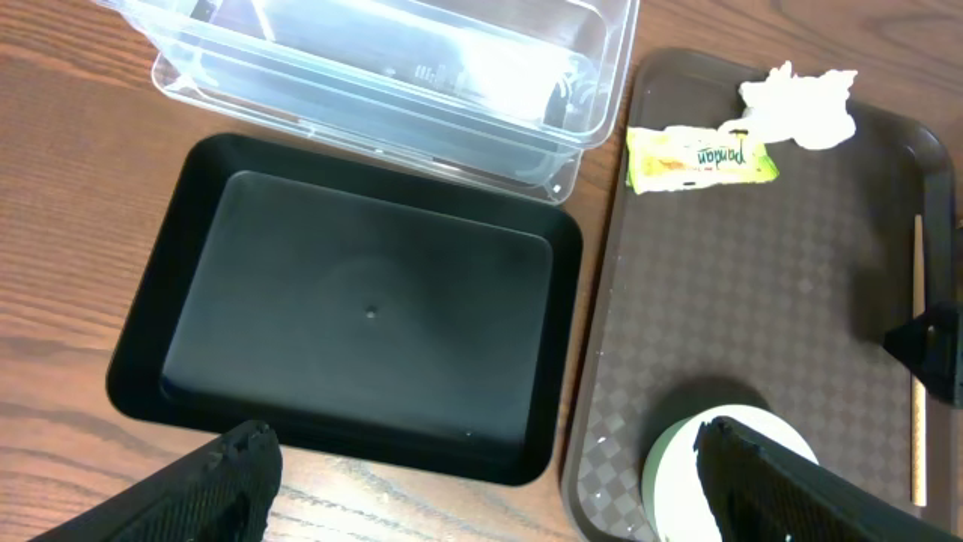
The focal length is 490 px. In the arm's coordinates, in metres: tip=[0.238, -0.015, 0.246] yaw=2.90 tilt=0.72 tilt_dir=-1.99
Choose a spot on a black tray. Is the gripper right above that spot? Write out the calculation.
Black tray: at (349, 316)
Spot straight below the gripper: (426, 408)
Gap right in the image ~ -0.056 m
Gap up in the image ~ 0.063 m
Image right, in the arm's axes = (cos(yaw), sin(yaw)) = (cos(2.90), sin(2.90)) = (-0.971, 0.239)
Image up, in the arm's axes = (-sin(yaw), cos(yaw)) = (-0.239, -0.971)
Move = gap right * image right + gap up * image up = -0.056 * (-0.971, 0.239) + 0.063 * (-0.239, -0.971) = (0.039, -0.075) m
Goal = tip + move = (0.238, -0.015) + (0.039, -0.075) = (0.277, -0.090) m
Length of the move = sqrt(0.039**2 + (-0.075)**2) = 0.085 m
Lined up (within 0.02 m)? 0.085 >= 0.02, so no
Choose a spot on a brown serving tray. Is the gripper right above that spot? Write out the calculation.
Brown serving tray: at (754, 295)
Spot straight below the gripper: (426, 408)
Gap right in the image ~ 0.257 m
Gap up in the image ~ 0.089 m
Image right, in the arm's axes = (cos(yaw), sin(yaw)) = (cos(2.90), sin(2.90)) = (-0.971, 0.239)
Image up, in the arm's axes = (-sin(yaw), cos(yaw)) = (-0.239, -0.971)
Move = gap right * image right + gap up * image up = 0.257 * (-0.971, 0.239) + 0.089 * (-0.239, -0.971) = (-0.271, -0.025) m
Goal = tip + move = (0.238, -0.015) + (-0.271, -0.025) = (-0.033, -0.040) m
Length of the move = sqrt((-0.271)**2 + (-0.025)**2) = 0.272 m
Lined up (within 0.02 m)? 0.272 >= 0.02, so no
